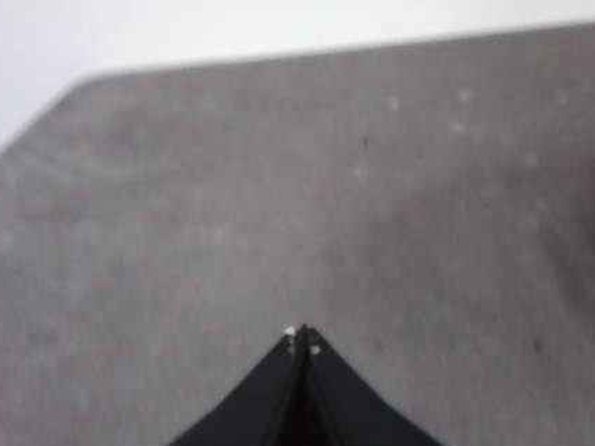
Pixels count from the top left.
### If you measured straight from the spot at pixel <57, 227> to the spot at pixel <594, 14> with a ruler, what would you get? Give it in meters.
Approximately 0.63 meters.

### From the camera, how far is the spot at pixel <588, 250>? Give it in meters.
Around 0.36 meters.

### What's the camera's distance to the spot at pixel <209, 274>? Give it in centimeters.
Roughly 39 centimeters from the viewpoint.

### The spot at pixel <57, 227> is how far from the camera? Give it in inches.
Approximately 18 inches.

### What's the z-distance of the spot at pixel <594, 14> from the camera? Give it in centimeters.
The spot at pixel <594, 14> sits about 72 centimeters away.

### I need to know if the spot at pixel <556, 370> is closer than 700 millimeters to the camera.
Yes

